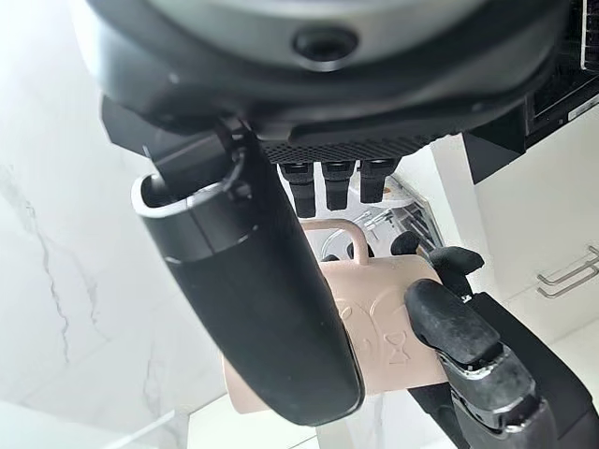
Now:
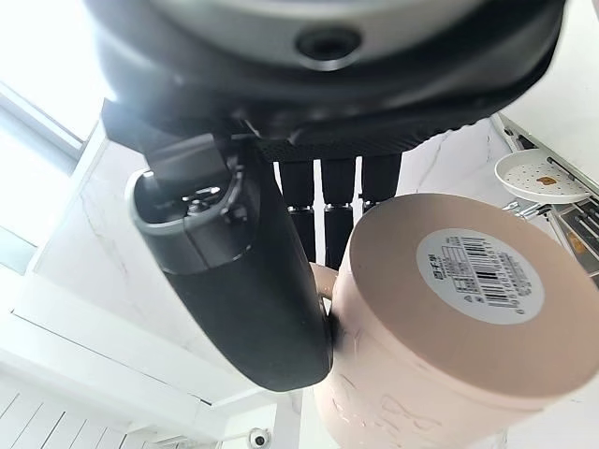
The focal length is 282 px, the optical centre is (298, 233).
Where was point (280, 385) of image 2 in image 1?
on the gripper
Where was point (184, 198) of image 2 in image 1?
moved
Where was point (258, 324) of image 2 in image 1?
moved
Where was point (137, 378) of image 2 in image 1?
out of view
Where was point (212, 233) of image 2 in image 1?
moved
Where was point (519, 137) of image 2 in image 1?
hidden
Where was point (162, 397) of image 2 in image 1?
out of view
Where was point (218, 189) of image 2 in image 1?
moved
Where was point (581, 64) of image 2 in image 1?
hidden
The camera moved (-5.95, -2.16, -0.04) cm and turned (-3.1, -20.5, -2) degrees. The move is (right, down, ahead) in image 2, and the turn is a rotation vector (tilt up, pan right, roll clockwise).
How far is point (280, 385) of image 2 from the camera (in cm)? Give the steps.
Match in image 1: it moves with the camera, so can't triangulate
Estimated depth ≈ 8.1 cm
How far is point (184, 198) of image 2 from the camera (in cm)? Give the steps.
Match in image 1: it moved, so can't triangulate
Estimated depth ≈ 5.7 cm
